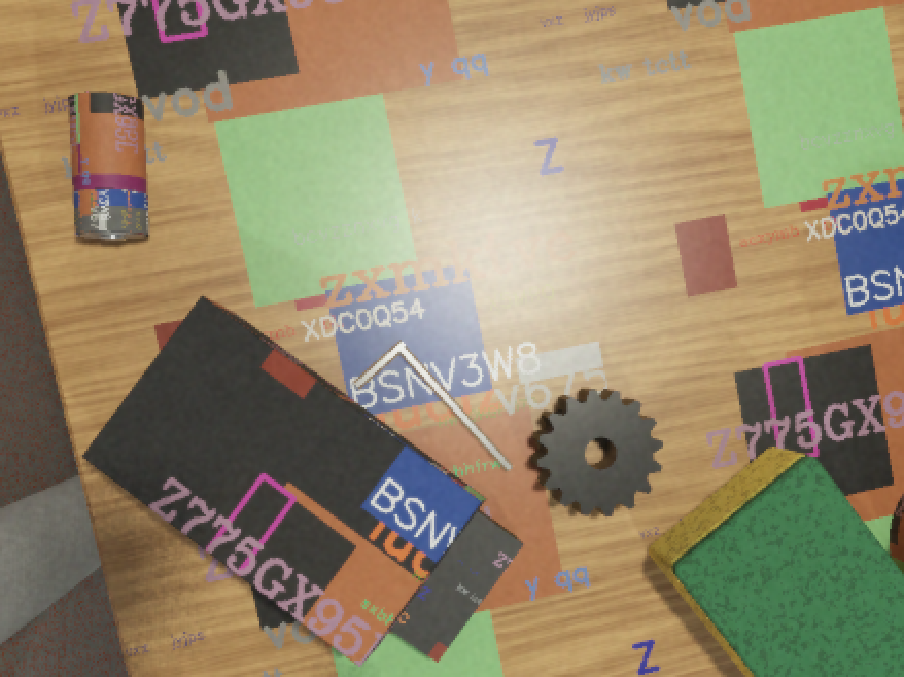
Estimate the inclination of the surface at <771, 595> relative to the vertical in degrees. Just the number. 90
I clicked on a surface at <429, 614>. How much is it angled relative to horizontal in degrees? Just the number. 0
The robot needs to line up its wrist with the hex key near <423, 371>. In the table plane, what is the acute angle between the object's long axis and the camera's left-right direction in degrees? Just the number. 48
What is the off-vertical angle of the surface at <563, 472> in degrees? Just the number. 90
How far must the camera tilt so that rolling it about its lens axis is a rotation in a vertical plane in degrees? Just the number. 86
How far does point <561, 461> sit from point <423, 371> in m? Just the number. 0.07
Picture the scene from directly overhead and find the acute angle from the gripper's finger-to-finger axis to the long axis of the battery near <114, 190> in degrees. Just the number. 89
